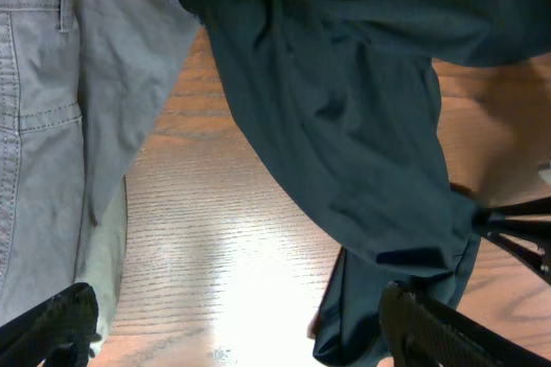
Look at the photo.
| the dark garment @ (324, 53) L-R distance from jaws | Right by 0.068 meters. |
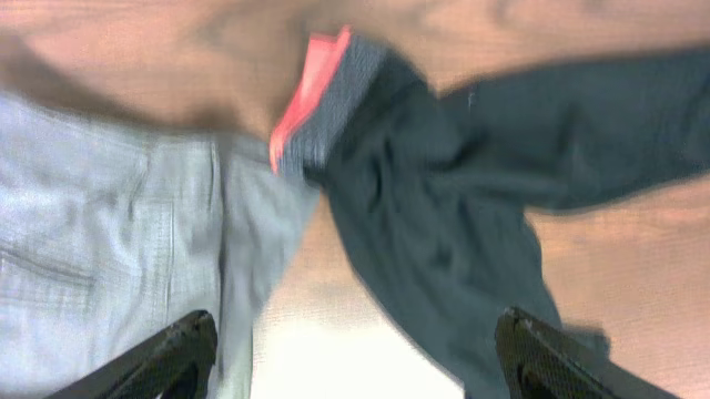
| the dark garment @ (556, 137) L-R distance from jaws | Right by 0.201 meters. |
